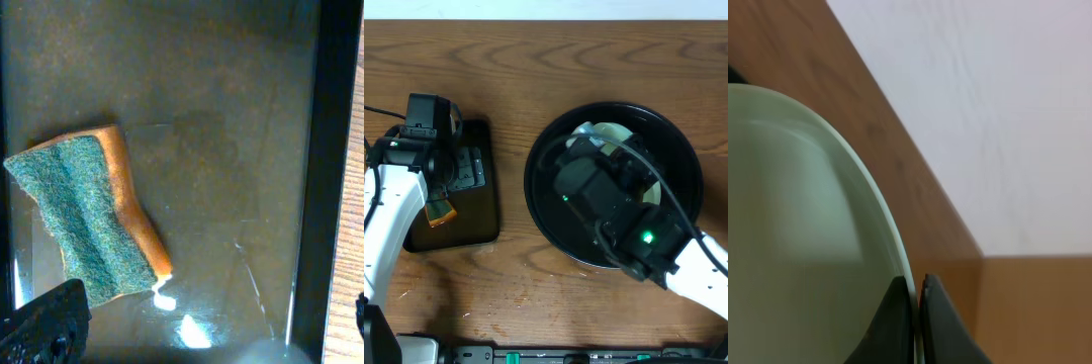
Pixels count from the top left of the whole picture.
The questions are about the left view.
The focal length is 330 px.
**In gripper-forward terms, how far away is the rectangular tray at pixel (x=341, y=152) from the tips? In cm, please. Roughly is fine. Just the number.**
8

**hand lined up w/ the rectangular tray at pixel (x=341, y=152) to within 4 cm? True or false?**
False.

